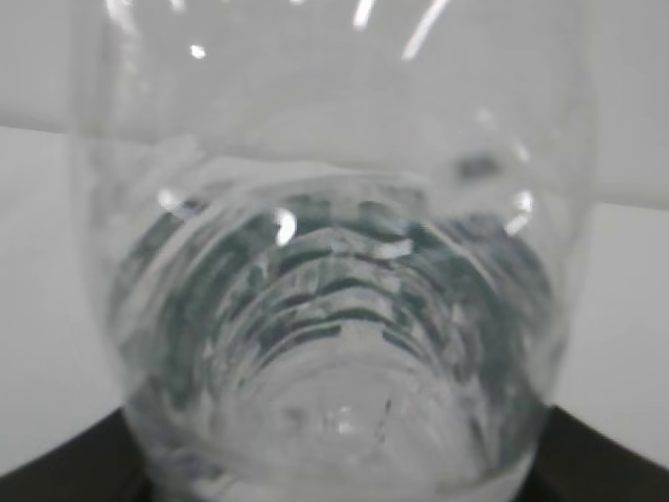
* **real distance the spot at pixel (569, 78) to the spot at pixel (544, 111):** 1.0 in.
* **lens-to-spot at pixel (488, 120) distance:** 14.4 in.
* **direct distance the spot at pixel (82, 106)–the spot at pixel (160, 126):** 2.6 in.
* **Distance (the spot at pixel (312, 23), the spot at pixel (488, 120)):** 5.5 in.
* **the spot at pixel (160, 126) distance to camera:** 15.6 in.
